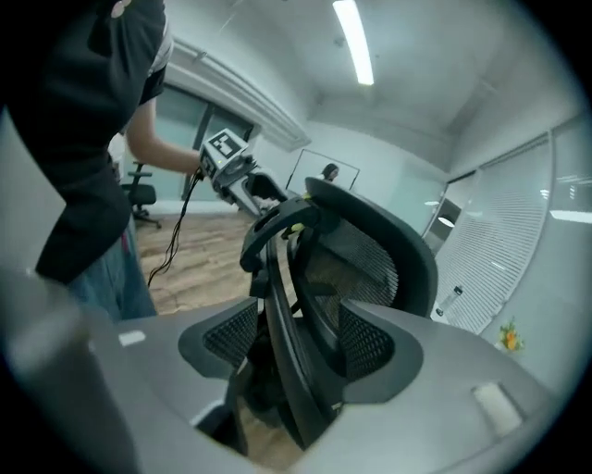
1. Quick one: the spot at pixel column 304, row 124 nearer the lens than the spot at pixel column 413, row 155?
no
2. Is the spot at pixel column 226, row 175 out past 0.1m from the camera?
yes
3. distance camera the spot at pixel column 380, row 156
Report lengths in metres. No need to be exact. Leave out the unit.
2.1
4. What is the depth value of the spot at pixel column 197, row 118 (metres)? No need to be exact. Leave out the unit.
1.5
